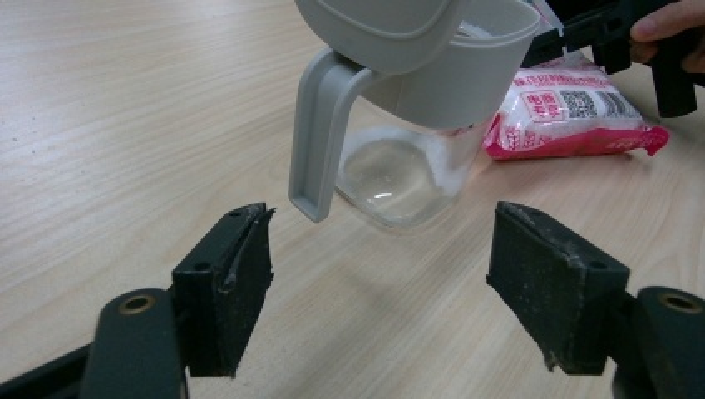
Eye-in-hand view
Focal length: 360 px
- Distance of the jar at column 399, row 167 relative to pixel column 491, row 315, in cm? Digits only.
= 10.5
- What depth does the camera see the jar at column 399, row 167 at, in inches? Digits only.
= 9.2
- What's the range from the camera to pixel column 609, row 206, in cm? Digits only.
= 23.6
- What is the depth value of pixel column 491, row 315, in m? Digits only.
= 0.169
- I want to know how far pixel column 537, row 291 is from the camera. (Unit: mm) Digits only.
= 80
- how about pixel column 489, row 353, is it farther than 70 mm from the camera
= yes
